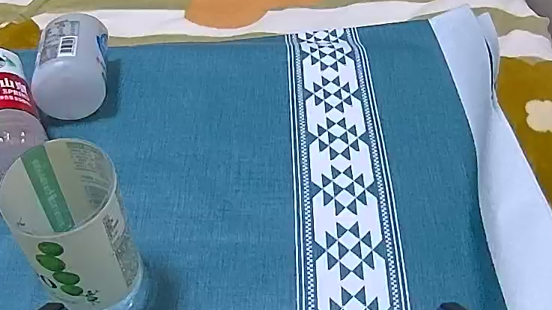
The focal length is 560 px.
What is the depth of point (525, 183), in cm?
32.1
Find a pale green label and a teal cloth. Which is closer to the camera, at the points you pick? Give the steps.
Pale green label: at (76, 233), depth ≈ 25.2 cm
Teal cloth: at (225, 181), depth ≈ 39.9 cm
Depths: 25.2 < 39.9
Answer: pale green label
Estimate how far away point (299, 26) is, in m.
0.809
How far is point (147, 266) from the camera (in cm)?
35.7
